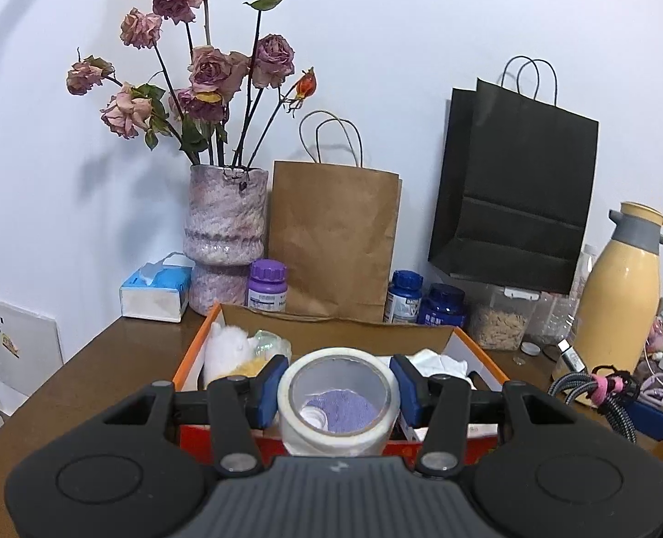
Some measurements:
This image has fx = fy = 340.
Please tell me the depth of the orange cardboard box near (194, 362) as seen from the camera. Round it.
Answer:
The orange cardboard box near (194, 362) sits about 29 cm away.
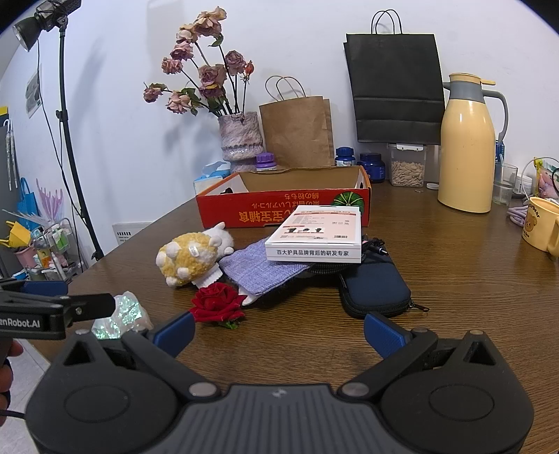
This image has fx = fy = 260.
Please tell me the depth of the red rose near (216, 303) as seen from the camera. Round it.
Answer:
The red rose near (216, 303) sits about 25 cm away.
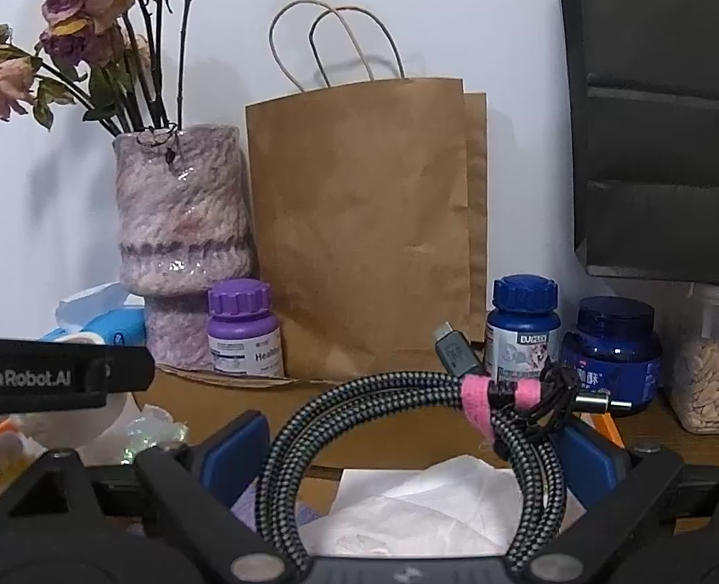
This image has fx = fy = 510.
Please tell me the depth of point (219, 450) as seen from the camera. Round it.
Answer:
Point (219, 450) sits about 11 cm away.
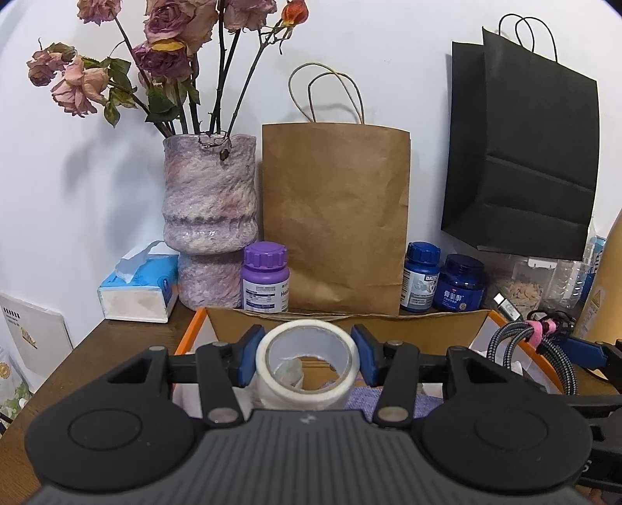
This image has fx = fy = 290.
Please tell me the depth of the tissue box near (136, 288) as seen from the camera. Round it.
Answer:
The tissue box near (136, 288) sits about 32 cm away.
